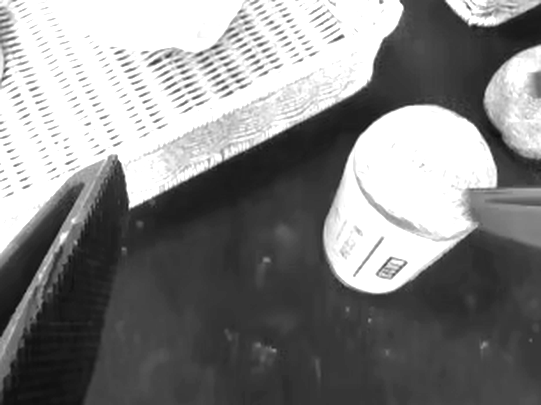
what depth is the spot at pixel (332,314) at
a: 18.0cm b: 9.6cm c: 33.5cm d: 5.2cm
c
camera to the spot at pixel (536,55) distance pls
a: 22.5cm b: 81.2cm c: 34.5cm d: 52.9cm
c
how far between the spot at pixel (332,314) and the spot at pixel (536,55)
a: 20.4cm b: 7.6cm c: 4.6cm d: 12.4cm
a
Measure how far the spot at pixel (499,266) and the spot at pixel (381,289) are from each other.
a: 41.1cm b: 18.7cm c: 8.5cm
c
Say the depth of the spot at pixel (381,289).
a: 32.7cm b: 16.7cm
a
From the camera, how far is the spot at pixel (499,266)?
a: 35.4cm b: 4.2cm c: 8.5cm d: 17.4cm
a
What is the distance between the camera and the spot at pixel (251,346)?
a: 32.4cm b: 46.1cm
a
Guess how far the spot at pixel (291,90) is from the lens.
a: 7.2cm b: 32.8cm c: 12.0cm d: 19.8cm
b
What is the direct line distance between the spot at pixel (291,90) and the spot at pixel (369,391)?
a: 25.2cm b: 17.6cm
b
